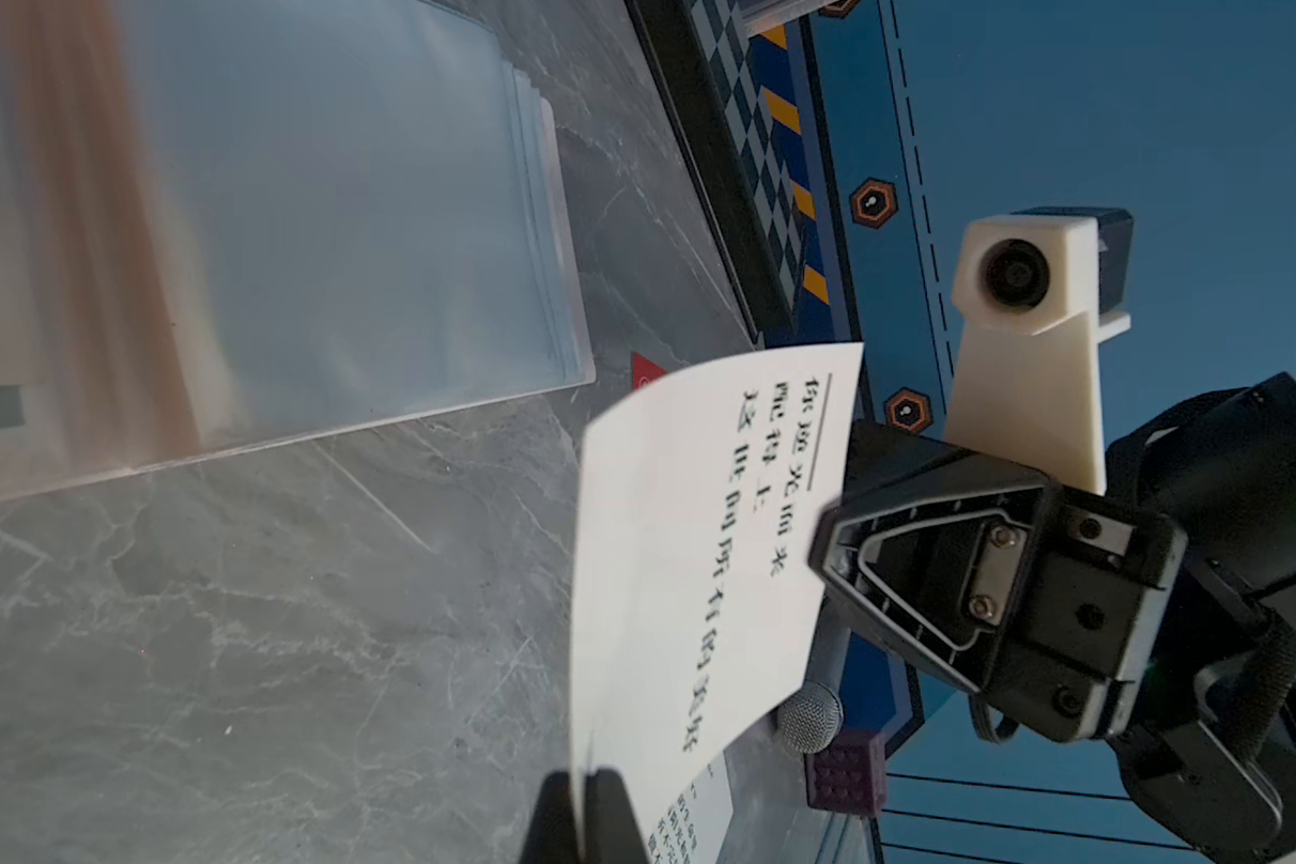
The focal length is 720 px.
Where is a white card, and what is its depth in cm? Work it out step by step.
Position in the image: (712, 463)
Endpoints: (658, 821), (728, 358)
Size in pixels = √((728 − 658)² + (821 − 358)²) = 468 px
True size ≈ 8.5 cm
Depth = focal length × true size / size in pixels = 720 × 8.5 / 468 = 13.1 cm
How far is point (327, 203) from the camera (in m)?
0.225
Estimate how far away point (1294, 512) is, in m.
0.232
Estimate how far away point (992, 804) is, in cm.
70.5
